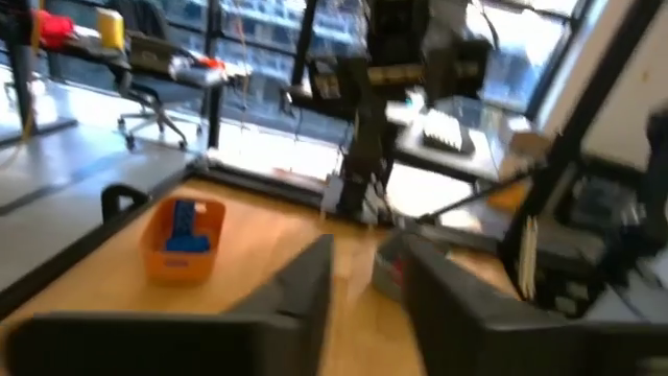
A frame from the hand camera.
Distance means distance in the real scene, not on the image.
**Question:** If I drew a straight line from the point at (342, 21) to the point at (371, 166), how long would it be?
**Answer:** approx. 2.85m

**Question:** Does the point at (88, 177) fall at a range of less than 1.6m from the camera? Yes or no?
**Answer:** no

**Question:** Between the point at (88, 177) and the point at (135, 173), how far is it?
**Answer:** approx. 0.28m

